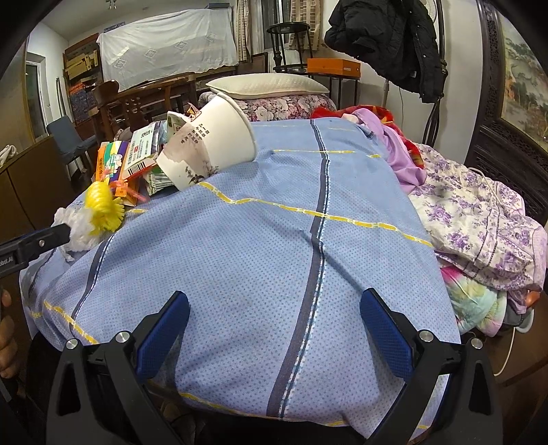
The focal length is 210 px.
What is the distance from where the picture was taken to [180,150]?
0.495 ft

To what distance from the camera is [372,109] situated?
81.6 centimetres

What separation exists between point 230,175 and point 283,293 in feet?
0.400

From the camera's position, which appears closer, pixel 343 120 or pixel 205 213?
pixel 205 213

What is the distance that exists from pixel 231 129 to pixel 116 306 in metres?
0.166

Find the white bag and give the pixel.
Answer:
(81, 229)

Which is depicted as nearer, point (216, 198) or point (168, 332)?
point (168, 332)

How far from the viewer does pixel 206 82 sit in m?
2.405

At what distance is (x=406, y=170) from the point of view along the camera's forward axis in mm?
453

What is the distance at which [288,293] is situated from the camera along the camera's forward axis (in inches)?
4.75

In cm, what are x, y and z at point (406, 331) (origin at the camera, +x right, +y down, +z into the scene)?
(5.4, 4.0, 6.7)

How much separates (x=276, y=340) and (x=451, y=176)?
0.917 meters

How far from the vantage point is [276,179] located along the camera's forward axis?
0.205 m

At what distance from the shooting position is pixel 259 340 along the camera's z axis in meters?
0.100

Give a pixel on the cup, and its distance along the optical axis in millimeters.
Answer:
(209, 147), 160 millimeters

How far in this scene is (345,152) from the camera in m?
0.266

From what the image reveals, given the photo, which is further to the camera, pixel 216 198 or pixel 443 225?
pixel 443 225

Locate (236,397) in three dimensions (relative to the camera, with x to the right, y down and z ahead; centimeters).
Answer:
(-1.9, 8.0, 7.8)

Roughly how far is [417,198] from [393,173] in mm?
303
